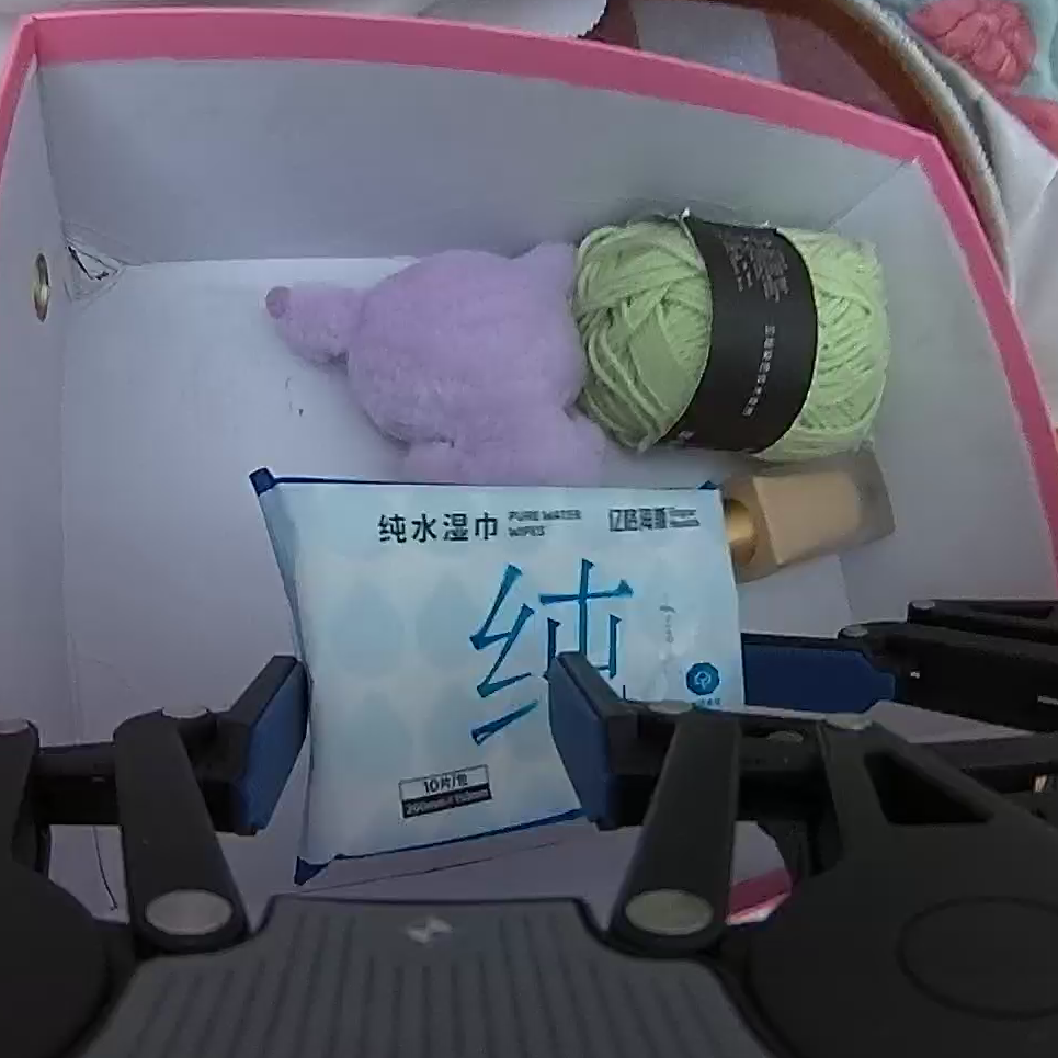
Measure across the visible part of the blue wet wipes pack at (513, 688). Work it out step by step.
True span ≈ 6.8 cm
Edge pixels: (488, 488), (531, 823)
Span in the image = √((531 - 488)² + (823 - 488)²) = 338 px
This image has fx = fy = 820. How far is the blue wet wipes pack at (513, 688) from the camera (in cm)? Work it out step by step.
Depth = focal length · true span / span in the image = 820 · 6.8 / 338 = 16.5 cm
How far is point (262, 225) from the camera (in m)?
0.24
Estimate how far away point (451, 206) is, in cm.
24.2
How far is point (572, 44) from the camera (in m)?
0.18
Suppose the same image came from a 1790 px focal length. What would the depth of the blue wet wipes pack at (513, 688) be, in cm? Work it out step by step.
Depth = focal length · true span / span in the image = 1790 · 6.8 / 338 = 36.0 cm
